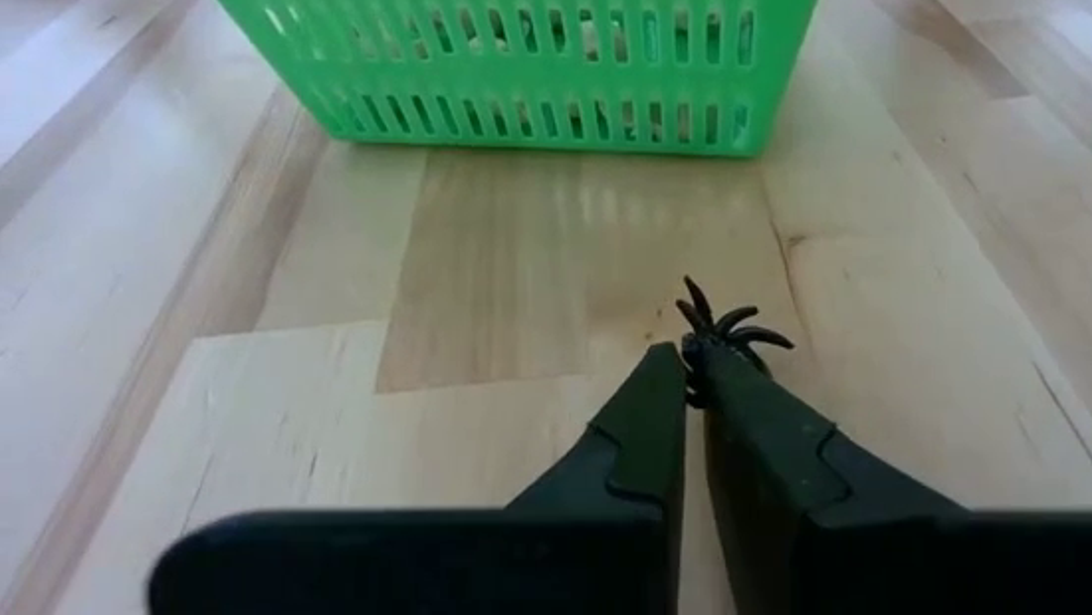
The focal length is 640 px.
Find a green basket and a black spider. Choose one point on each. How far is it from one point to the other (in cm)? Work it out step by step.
Green basket: pixel (464, 22), depth ≈ 14.6 cm
Black spider: pixel (698, 310), depth ≈ 13.5 cm
Gap across the image ≈ 8.3 cm
Depth gap = 14.6 - 13.5 = 1.1 cm
Distance = √(gap across the image² + depth gap²) = √(8.3² + 1.1²) = 8.4 cm
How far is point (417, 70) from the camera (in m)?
0.159
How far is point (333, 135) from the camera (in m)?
0.184
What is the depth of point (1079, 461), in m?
0.109
